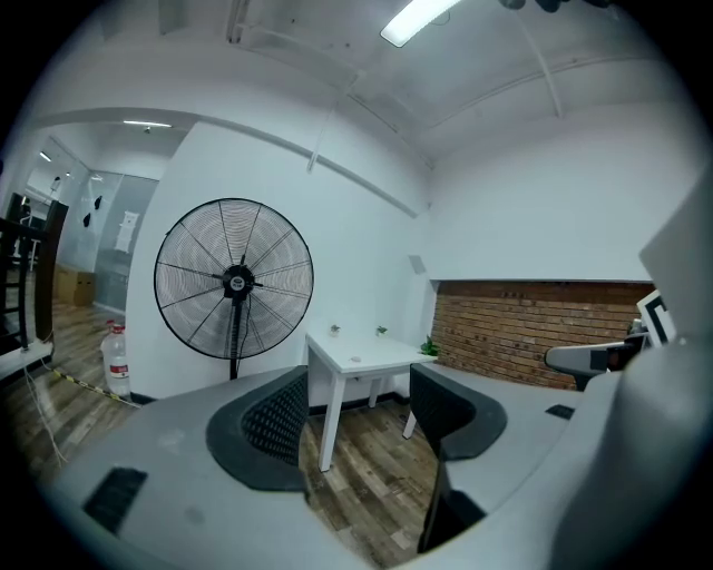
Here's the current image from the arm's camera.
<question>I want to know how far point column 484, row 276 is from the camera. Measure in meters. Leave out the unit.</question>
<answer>1.23</answer>
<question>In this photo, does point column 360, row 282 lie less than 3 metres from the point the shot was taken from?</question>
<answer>Yes.</answer>
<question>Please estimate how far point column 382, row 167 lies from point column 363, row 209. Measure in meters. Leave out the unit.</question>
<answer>0.52</answer>
